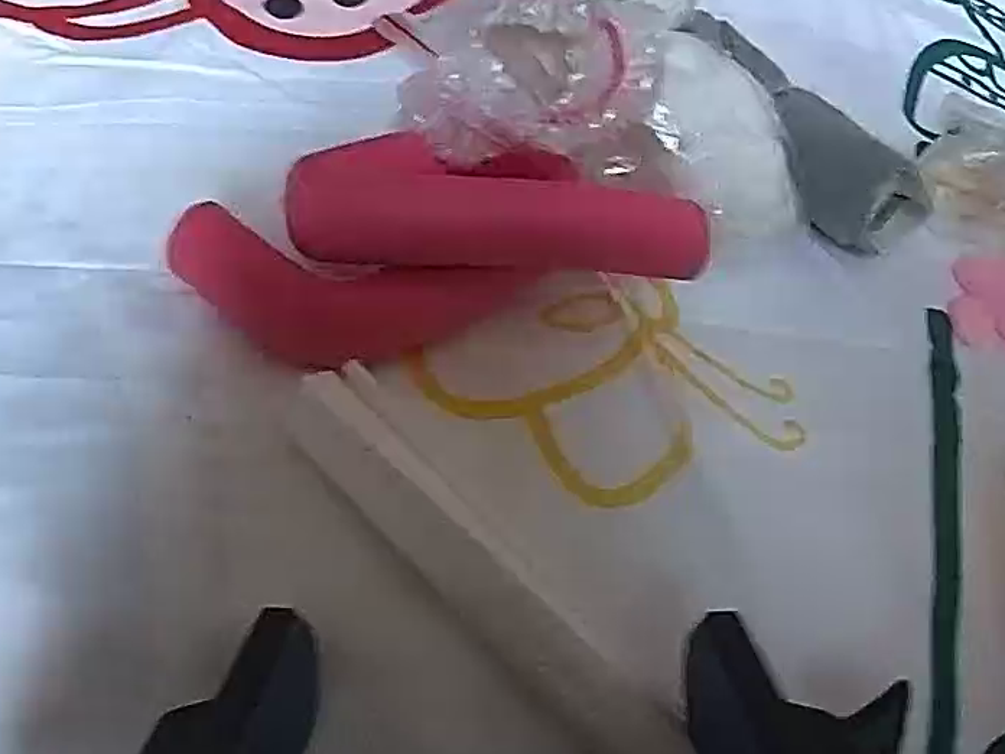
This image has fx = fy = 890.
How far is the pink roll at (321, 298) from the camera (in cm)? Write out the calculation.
Physical size ≈ 5.3 cm
Endpoints: (170, 267), (463, 329)
Apparent size = sqrt((463 - 170)^2 + (329 - 267)^2) = 299 px
Distance from the camera = focal length * physical size / apparent size = 890 * 5.3 / 299 = 15.8 cm
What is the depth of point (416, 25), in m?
0.21
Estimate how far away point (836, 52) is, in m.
0.25
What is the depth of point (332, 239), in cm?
14.3
